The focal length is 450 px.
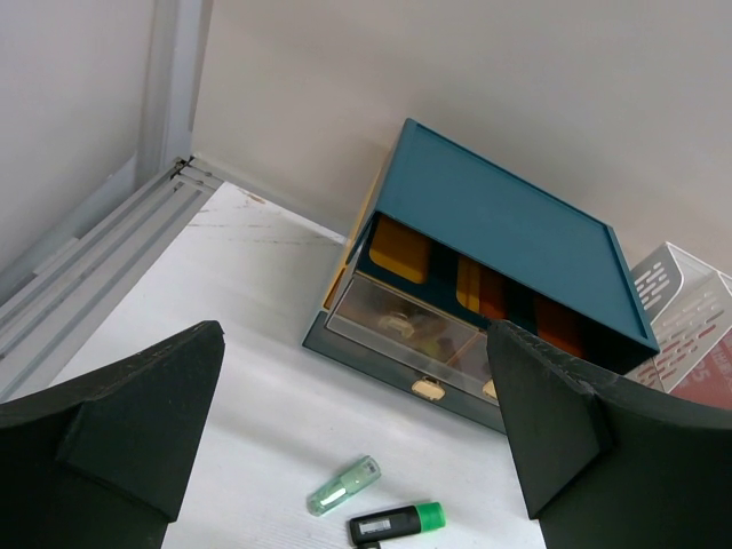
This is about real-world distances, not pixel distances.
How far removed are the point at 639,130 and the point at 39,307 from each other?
29.71 inches

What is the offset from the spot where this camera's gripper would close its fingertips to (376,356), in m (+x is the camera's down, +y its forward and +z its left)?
(0.075, 0.393, -0.015)

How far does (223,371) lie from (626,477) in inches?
18.90

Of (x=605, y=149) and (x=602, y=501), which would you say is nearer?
(x=602, y=501)

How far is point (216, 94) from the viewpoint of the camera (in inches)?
26.20

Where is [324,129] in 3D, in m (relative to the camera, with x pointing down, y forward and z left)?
(-0.226, 0.669, 0.067)

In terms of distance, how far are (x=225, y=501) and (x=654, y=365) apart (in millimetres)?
550

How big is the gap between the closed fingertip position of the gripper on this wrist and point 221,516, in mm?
346

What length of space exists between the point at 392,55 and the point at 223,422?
49.4cm

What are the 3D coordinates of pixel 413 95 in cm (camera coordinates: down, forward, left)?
(-25.5, 61.2, -6.1)

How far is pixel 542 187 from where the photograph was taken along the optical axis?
662 mm

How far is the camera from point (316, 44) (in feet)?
1.945

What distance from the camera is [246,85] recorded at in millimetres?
648

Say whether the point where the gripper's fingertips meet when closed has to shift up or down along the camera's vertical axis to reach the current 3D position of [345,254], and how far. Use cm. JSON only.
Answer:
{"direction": "up", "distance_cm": 4.4}

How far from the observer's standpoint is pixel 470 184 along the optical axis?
0.526m

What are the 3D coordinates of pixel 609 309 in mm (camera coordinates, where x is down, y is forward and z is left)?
(30, 469, -253)

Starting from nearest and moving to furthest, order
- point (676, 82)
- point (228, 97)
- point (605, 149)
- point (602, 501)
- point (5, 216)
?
point (602, 501) → point (5, 216) → point (676, 82) → point (605, 149) → point (228, 97)

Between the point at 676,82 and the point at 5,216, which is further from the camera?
the point at 676,82

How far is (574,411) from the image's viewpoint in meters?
0.087

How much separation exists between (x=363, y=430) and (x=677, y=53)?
1.893 feet

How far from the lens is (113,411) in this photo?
8.8cm

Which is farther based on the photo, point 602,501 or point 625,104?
point 625,104

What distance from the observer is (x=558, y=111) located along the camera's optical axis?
1.931 feet

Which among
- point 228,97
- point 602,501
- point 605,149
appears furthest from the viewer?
point 228,97

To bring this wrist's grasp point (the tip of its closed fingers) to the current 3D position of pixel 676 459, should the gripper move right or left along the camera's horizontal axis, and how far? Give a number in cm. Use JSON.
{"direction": "right", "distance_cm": 4.6}

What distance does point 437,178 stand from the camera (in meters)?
0.501

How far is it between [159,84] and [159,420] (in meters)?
0.734
